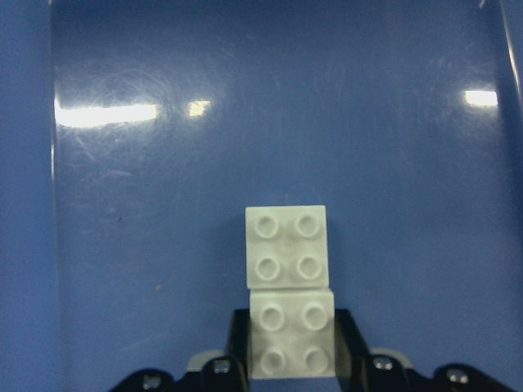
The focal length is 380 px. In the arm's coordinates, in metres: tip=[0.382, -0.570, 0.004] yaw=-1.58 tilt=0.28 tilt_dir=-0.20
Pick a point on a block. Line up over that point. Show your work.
Block: pixel (288, 257)
Spot straight below the gripper: (291, 332)
Offset right in the picture ≈ -0.001 m
Offset up in the picture ≈ 0.031 m
Picture right, in the arm's axes = (cos(yaw), sin(yaw)) = (cos(-1.58), sin(-1.58)) = (-0.009, -1.000)
Picture up, in the arm's axes = (-sin(yaw), cos(yaw)) = (1.000, -0.009)
Move = offset right × picture right + offset up × picture up = -0.001 × (-0.009, -1.000) + 0.031 × (1.000, -0.009) = (0.031, 0.001) m
Target = tip + move = (0.382, -0.570) + (0.031, 0.001) = (0.413, -0.569) m
Distance to move = √(0.031² + 0.001²) = 0.031 m
Lined up already (within 0.02 m)? 0.031 ≥ 0.02, so no
